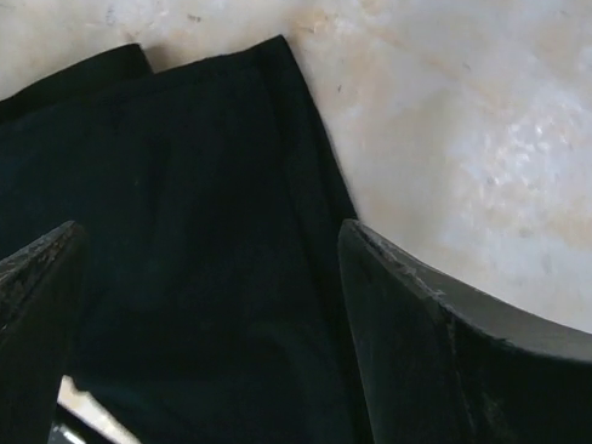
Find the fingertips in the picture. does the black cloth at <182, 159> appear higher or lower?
In the picture, the black cloth at <182, 159> appears higher than the fingertips.
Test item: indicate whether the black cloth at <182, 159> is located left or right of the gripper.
Left.
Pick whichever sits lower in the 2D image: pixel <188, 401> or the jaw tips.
Pixel <188, 401> is lower in the 2D image.
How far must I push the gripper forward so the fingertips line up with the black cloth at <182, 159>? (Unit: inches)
1.7 in in the pointing direction.
